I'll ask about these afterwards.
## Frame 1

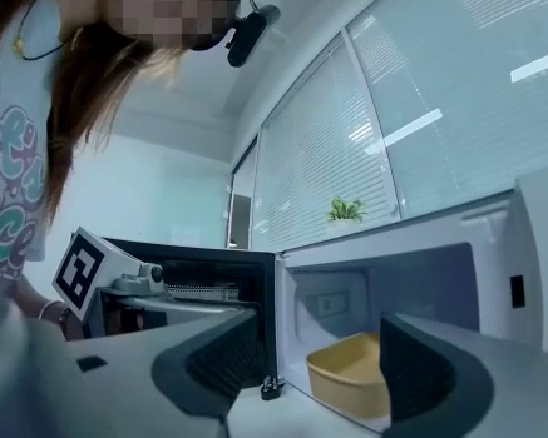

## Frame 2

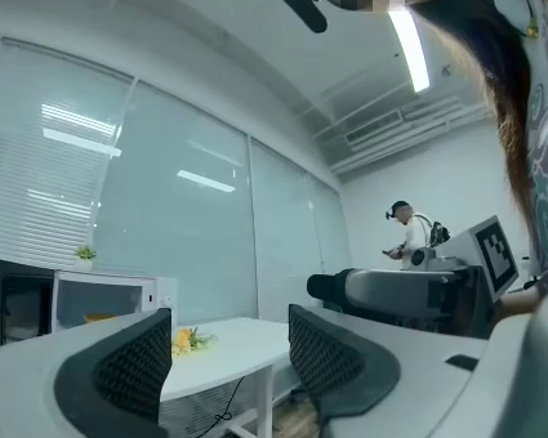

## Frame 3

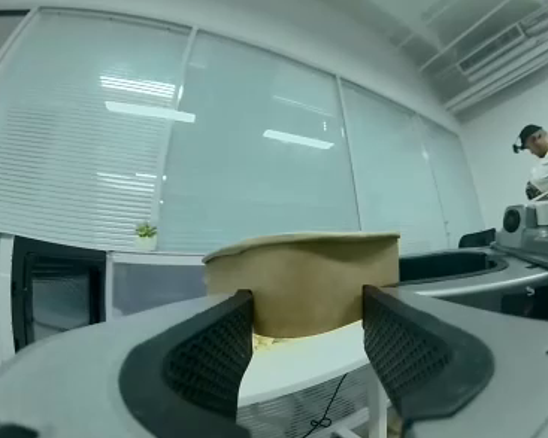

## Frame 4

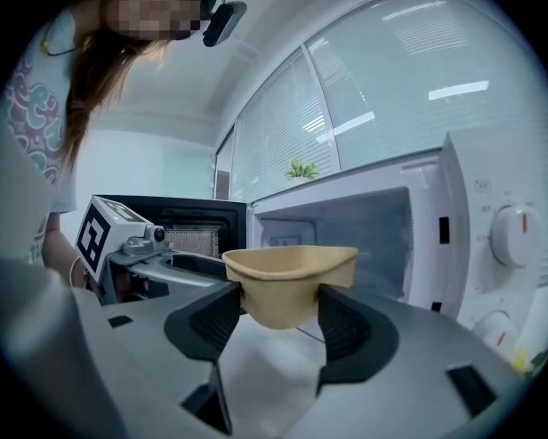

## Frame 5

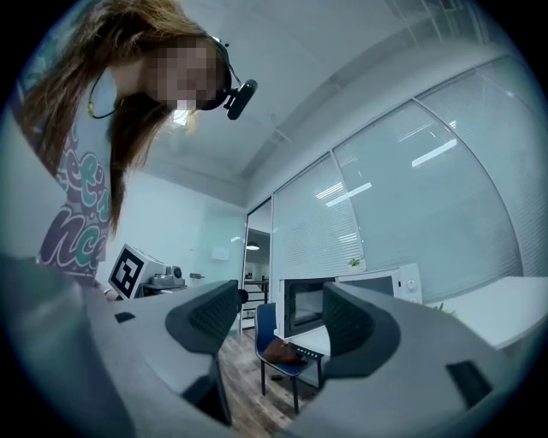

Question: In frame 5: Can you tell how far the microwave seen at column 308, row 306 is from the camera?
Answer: approx. 49cm

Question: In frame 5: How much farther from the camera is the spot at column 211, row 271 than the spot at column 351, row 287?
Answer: approx. 176cm

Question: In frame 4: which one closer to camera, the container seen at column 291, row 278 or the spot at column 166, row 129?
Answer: the container seen at column 291, row 278

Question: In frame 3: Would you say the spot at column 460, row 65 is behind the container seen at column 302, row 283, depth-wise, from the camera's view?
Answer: yep

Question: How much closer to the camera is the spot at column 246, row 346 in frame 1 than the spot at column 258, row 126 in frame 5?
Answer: 186cm

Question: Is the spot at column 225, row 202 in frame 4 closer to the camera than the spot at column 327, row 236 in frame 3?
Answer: nope

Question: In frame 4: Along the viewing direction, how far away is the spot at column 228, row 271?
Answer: approx. 10cm

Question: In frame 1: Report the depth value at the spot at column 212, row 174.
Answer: approx. 233cm

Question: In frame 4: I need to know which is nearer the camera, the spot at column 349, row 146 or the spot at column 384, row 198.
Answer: the spot at column 384, row 198

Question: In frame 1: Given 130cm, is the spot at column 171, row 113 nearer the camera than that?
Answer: nope

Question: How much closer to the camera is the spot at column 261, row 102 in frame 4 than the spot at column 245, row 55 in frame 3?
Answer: 22cm

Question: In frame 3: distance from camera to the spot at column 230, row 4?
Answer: approx. 116cm

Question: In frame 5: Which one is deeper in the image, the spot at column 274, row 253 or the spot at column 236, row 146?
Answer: the spot at column 236, row 146

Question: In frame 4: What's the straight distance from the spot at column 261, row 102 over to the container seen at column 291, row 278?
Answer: approx. 137cm

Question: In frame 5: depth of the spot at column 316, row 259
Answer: approx. 112cm

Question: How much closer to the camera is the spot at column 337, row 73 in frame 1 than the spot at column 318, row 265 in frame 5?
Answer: 29cm

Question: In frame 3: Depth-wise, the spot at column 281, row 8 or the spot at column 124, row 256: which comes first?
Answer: the spot at column 124, row 256

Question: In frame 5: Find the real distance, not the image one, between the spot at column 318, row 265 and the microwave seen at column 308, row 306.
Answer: approx. 64cm

